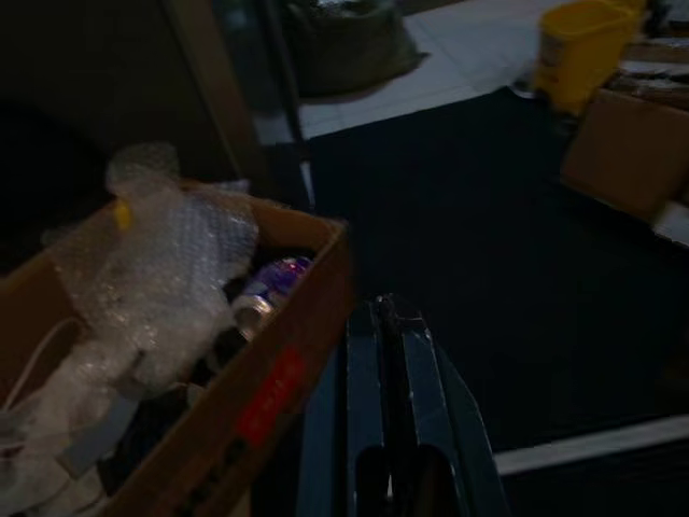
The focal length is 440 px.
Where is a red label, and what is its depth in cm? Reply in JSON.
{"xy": [256, 420], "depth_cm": 41.1}
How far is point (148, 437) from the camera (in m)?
0.410
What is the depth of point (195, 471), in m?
0.354
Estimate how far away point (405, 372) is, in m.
0.076
